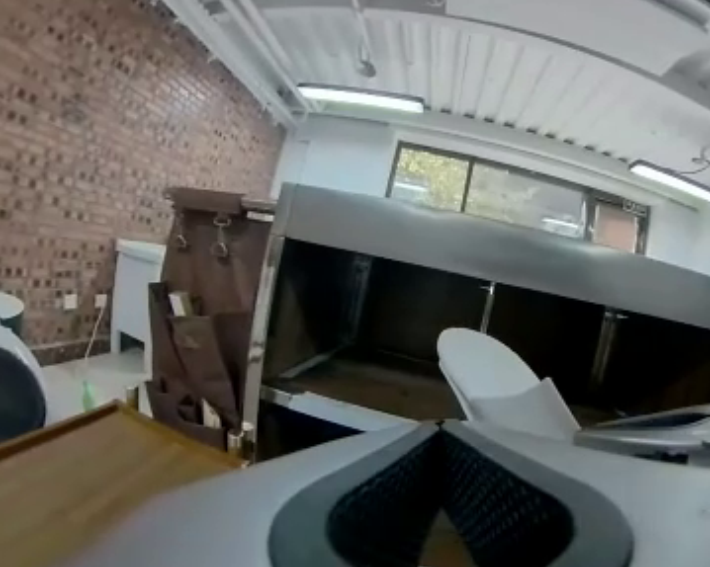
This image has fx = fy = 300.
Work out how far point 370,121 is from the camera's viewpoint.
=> 344 centimeters.
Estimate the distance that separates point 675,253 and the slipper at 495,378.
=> 450 centimeters.
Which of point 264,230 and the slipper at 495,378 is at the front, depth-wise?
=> The slipper at 495,378.
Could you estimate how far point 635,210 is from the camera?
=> 279 centimeters.
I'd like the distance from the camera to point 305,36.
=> 234 centimeters.
